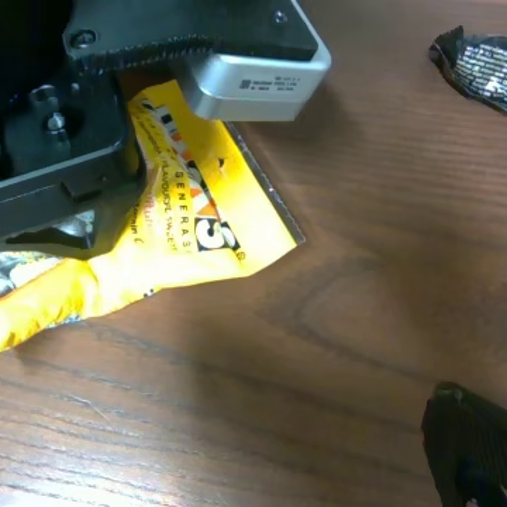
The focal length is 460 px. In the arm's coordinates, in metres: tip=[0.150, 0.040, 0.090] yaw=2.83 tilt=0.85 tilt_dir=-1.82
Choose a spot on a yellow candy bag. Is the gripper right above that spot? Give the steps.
Yellow candy bag: pixel (211, 230)
Going straight down, the gripper lands at: (215, 436)
Offset right in the image ≈ 0.000 m
Offset up in the image ≈ 0.080 m
Image right, in the arm's axes = (cos(yaw), sin(yaw)) = (cos(2.83), sin(2.83)) = (-0.952, 0.307)
Image up, in the arm's axes = (-sin(yaw), cos(yaw)) = (-0.307, -0.952)
Move = offset right · image right + offset up · image up = 0.000 · (-0.952, 0.307) + 0.080 · (-0.307, -0.952) = (-0.025, -0.076) m
Goal = tip + move = (0.150, 0.040) + (-0.025, -0.076) = (0.125, -0.036) m
Length of the move = √((-0.025)² + (-0.076)²) = 0.080 m
Lined up (within 0.02 m)? 0.080 ≥ 0.02, so no
